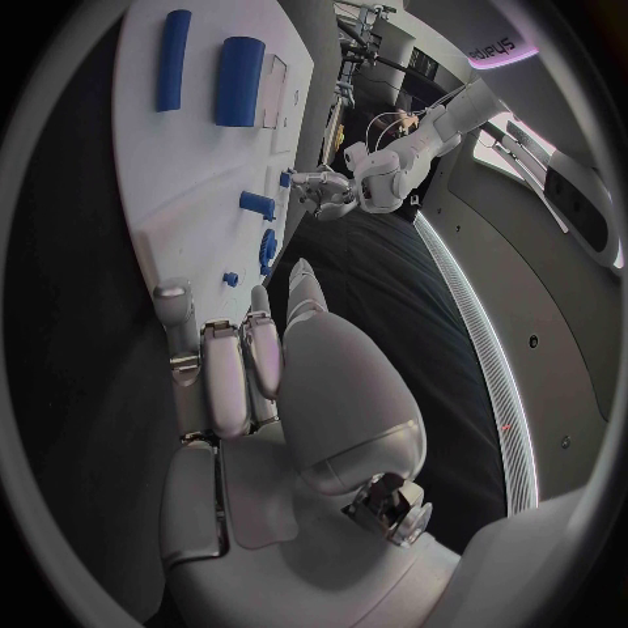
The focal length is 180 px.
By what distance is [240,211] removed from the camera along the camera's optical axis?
0.179m

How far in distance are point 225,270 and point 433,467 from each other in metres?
0.950

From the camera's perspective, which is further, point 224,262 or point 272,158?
point 272,158

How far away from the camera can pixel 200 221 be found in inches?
4.69

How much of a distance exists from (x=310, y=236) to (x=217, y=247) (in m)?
1.251

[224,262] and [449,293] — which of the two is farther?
[449,293]

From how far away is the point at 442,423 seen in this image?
698 millimetres

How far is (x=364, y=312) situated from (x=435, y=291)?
1173mm

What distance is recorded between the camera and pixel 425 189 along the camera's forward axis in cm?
291.7

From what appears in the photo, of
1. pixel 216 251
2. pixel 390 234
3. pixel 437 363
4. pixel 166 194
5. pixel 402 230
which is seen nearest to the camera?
pixel 166 194

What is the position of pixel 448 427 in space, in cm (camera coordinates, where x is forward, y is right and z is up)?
(68.9, 72.8, -48.0)

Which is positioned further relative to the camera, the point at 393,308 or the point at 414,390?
the point at 393,308

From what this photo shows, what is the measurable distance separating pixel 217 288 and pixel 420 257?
101.77 inches

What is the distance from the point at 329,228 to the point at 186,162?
1593mm

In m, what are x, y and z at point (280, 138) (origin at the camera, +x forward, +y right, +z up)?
(0.221, -0.046, 0.220)

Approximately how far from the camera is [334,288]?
102.9 centimetres

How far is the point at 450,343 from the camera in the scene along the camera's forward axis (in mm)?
1117

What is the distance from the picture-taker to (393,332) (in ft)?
3.192

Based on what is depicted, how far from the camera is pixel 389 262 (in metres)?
1.560

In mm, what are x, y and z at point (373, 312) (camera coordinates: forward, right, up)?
(1025, 382, 9)

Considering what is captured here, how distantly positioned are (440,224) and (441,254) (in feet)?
2.039

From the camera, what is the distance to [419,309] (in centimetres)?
124.0

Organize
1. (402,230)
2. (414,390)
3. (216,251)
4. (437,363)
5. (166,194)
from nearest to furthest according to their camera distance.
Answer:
1. (166,194)
2. (216,251)
3. (414,390)
4. (437,363)
5. (402,230)
